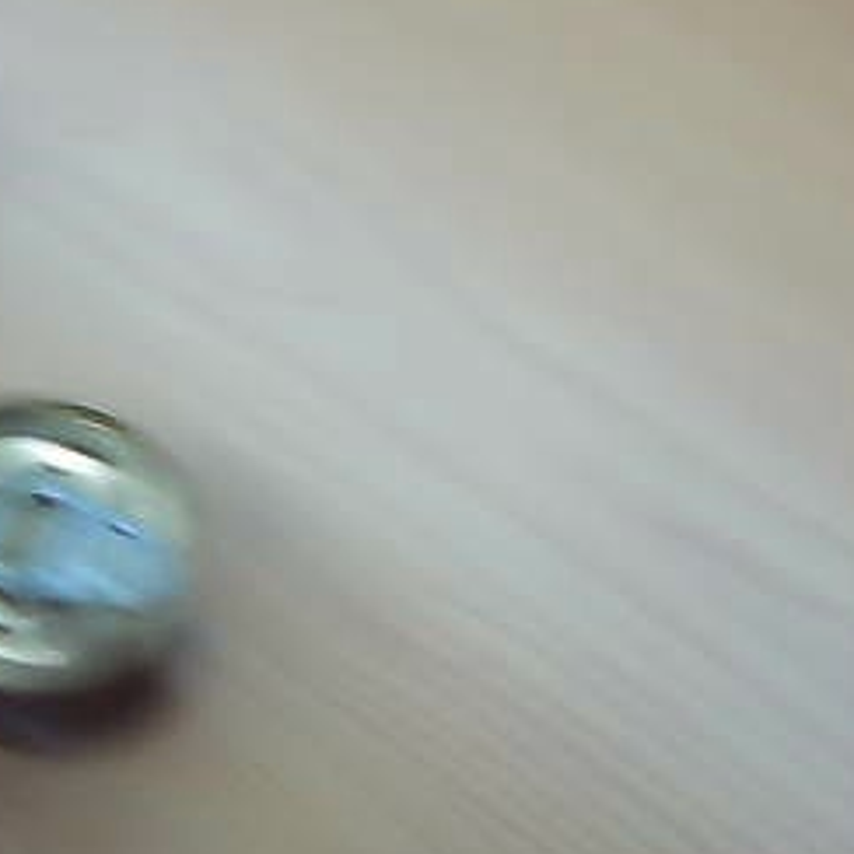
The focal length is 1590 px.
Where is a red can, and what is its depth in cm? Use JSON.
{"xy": [40, 565], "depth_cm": 26.4}
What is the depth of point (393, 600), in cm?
31.2
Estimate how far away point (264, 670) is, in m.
0.301
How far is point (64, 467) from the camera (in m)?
0.275
